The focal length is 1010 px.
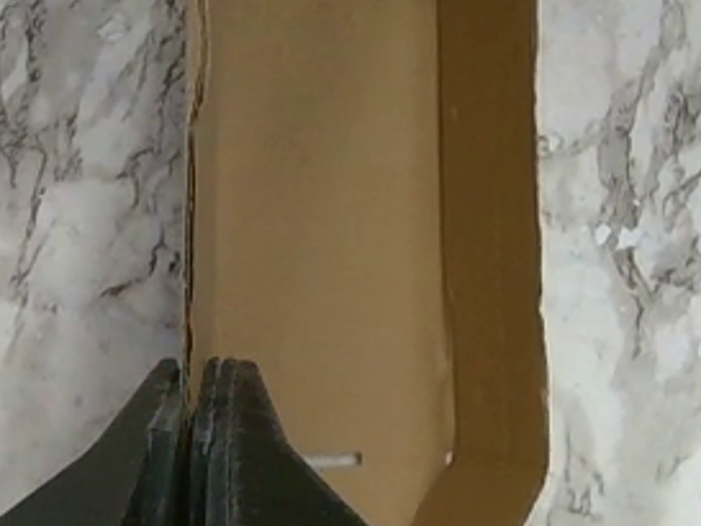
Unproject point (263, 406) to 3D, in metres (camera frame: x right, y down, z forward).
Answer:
(-0.011, 0.018, 0.123)

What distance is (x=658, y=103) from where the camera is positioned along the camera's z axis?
0.403 m

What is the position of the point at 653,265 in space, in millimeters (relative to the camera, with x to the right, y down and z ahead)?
(111, 1, 385)

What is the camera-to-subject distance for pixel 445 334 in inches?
13.34

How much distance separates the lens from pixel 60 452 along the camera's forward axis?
0.298 metres

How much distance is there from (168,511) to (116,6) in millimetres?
277

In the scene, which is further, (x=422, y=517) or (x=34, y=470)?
(x=422, y=517)

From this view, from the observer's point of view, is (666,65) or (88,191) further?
(666,65)

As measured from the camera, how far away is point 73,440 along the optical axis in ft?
0.986

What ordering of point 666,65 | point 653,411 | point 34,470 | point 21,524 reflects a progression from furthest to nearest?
point 666,65 > point 653,411 > point 34,470 > point 21,524

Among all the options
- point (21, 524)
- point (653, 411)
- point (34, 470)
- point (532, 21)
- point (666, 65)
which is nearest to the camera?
point (21, 524)

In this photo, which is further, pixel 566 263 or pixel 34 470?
pixel 566 263

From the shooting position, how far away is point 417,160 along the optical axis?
1.123ft

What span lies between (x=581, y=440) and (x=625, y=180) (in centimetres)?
10.0

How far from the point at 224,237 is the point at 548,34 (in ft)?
0.522

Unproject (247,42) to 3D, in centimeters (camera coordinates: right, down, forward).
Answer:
(-3.4, -7.2, 32.5)

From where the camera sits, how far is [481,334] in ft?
1.084

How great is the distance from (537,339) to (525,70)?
8.3 cm

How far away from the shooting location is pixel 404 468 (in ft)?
1.081

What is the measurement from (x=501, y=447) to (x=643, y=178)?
0.131 m

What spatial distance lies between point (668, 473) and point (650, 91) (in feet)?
0.479

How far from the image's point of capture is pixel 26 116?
0.318 metres

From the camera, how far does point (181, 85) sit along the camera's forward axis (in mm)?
339
